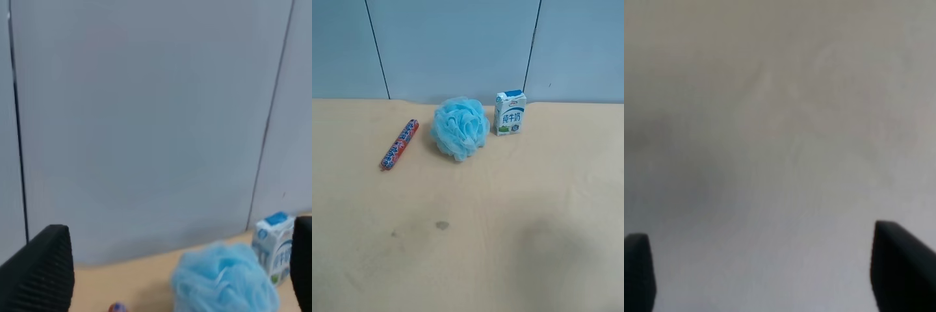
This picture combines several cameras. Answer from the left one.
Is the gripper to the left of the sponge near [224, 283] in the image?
Yes
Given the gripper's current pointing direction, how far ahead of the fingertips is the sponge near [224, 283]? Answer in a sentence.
Only counting the approach direction, the sponge near [224, 283] is forward of the fingertip plane by 0.261 m.
